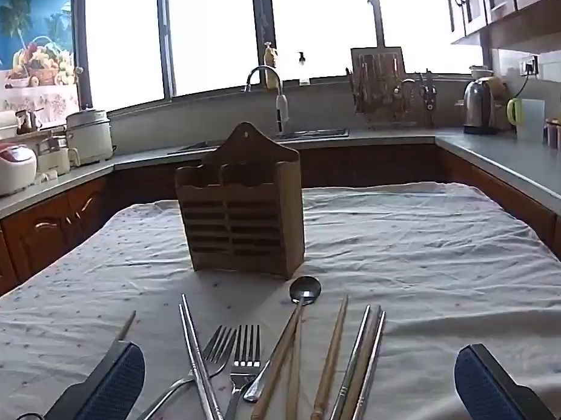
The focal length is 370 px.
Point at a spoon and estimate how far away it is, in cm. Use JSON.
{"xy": [305, 290], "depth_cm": 39.3}
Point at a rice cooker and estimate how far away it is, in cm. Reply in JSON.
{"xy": [89, 128], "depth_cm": 173.3}
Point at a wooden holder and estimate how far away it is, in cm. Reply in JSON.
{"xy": [240, 202], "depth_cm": 43.4}
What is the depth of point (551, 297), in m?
0.322
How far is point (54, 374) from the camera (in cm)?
28.1
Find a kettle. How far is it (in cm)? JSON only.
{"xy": [479, 98], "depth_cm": 131.9}
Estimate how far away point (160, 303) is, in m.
0.407
